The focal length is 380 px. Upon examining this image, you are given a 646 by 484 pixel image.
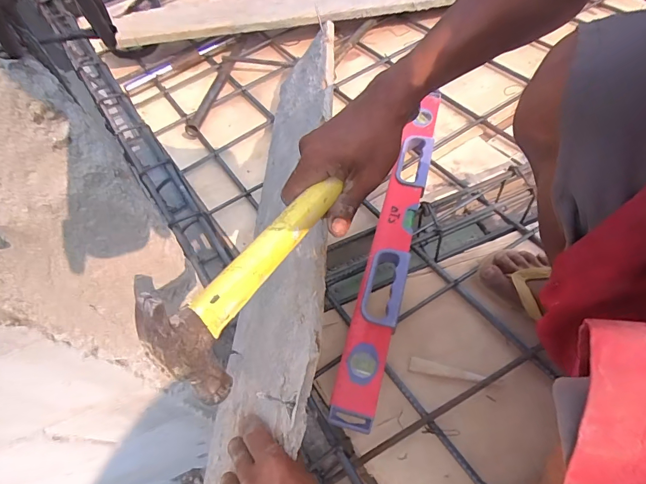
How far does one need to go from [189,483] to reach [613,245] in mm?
1233

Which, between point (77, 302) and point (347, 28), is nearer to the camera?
point (77, 302)

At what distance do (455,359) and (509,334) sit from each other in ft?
0.282

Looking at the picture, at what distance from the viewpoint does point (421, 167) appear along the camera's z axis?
0.632 meters

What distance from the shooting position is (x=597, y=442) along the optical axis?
10.4 centimetres

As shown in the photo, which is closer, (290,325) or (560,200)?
(560,200)

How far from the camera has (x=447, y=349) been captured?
553mm

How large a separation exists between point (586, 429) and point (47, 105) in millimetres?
275

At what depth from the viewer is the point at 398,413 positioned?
0.510 m

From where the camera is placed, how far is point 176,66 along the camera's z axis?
966 mm

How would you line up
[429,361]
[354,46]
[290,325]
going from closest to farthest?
[290,325] < [429,361] < [354,46]

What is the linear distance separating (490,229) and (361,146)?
1.695 ft

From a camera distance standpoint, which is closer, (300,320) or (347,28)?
(300,320)

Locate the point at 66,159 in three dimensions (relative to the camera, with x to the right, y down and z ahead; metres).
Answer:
(-0.154, -0.049, 0.230)

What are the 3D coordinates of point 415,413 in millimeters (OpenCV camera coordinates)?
(123, 227, 508)

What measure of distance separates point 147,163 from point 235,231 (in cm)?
37.2

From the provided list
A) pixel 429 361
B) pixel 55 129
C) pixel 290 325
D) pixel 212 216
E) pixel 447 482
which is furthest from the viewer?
pixel 212 216

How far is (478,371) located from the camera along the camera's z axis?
20.84 inches

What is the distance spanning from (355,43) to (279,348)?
0.861 metres

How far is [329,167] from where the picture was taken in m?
0.302

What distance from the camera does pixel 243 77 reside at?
98.7 centimetres

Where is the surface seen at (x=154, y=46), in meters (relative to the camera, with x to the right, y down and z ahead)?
(-0.423, -0.491, 0.967)

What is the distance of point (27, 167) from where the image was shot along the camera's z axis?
22.2 cm
